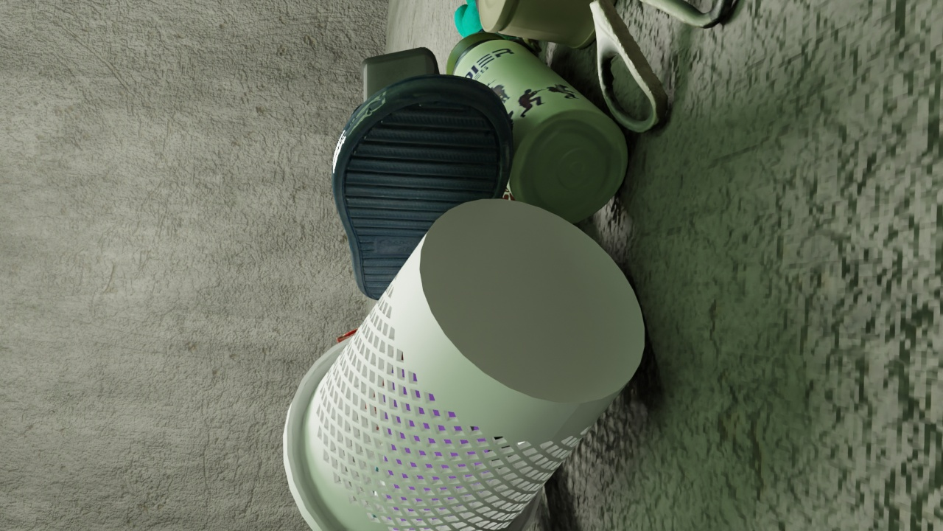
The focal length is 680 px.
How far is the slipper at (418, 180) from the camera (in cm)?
45.7
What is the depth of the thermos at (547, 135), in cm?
49.9
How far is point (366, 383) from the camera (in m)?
0.818
